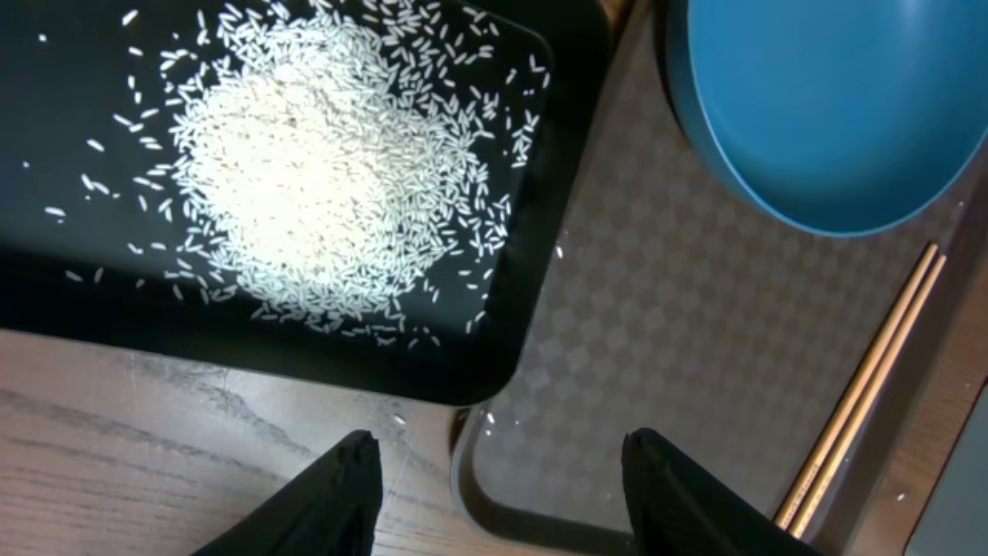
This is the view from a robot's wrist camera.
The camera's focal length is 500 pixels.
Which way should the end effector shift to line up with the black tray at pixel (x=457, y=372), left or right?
left
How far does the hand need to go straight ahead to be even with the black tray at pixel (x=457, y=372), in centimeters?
about 13.3 centimeters
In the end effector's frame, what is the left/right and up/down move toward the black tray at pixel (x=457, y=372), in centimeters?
left: 1.9 centimeters and down: 7.9 centimeters
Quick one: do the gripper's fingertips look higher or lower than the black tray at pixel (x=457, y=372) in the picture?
lower
